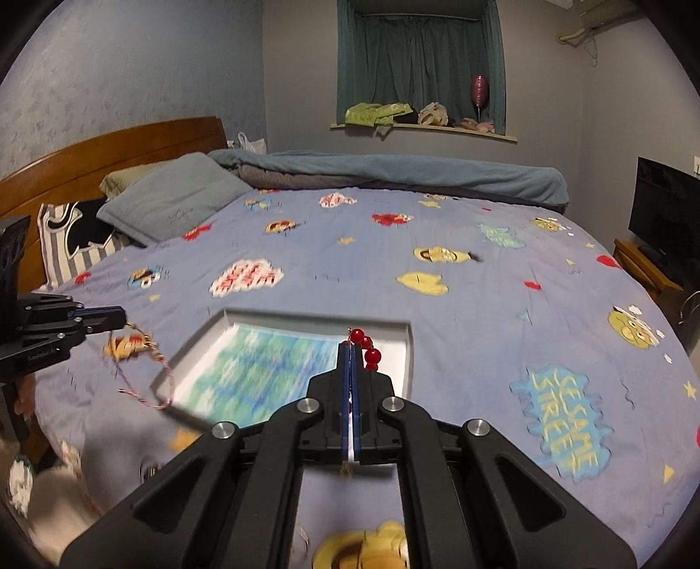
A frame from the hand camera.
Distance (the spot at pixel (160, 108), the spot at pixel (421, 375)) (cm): 185.6
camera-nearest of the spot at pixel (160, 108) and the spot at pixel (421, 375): spot at pixel (421, 375)
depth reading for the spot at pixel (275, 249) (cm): 66.2
